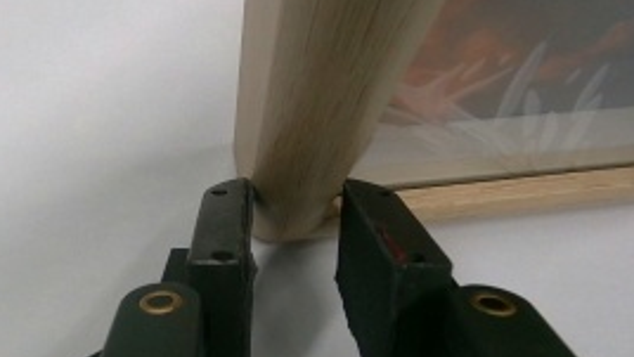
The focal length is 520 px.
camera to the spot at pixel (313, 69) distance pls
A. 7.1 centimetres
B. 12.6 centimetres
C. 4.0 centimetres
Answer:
A
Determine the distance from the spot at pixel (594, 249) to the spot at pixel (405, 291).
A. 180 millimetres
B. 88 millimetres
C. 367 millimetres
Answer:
B
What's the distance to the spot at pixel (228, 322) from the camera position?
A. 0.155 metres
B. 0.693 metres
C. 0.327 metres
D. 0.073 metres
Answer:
D
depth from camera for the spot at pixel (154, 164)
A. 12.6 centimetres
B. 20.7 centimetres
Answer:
A
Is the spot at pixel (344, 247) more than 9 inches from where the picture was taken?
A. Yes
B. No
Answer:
B
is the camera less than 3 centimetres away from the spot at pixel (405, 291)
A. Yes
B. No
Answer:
B
